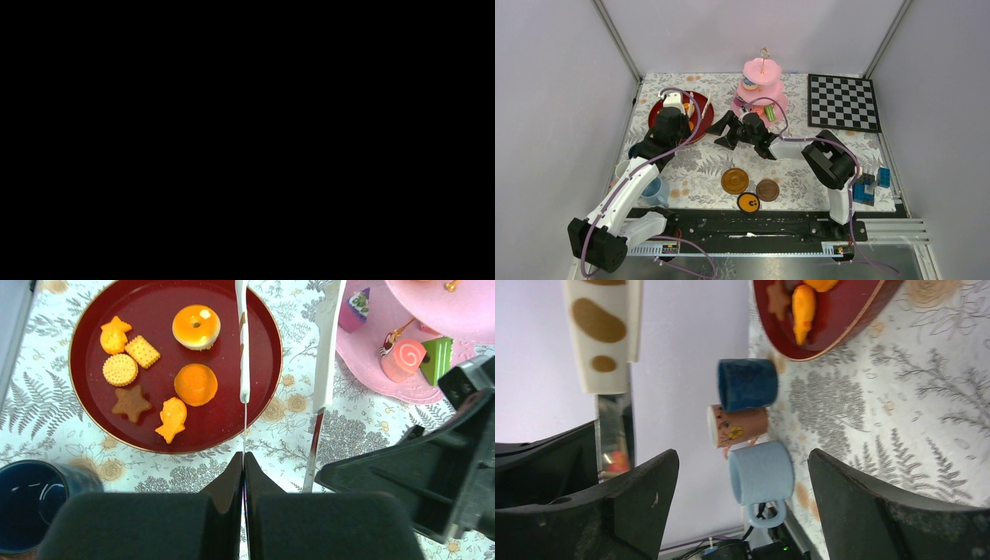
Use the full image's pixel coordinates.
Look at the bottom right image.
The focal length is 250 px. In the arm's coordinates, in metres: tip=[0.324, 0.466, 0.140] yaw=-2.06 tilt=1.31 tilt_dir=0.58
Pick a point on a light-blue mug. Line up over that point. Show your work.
Light-blue mug: at (760, 472)
Spot straight below the gripper: (918, 426)
Offset right in the image: about -0.182 m
Offset up in the image: about -0.143 m
Image right, in the arm's axes = (cos(yaw), sin(yaw)) = (cos(-2.06), sin(-2.06)) = (-0.470, -0.883)
Image up, in the arm's axes = (-sin(yaw), cos(yaw)) = (0.883, -0.470)
Move = offset right * image right + offset up * image up = -0.182 * (-0.470, -0.883) + (-0.143) * (0.883, -0.470) = (-0.041, 0.228) m
Goal = tip + move = (0.324, 0.466) + (-0.041, 0.228) = (0.283, 0.694) m
Length of the move = sqrt((-0.041)^2 + 0.228^2) = 0.232 m
Lined up already (within 0.02 m)? 0.232 >= 0.02, so no
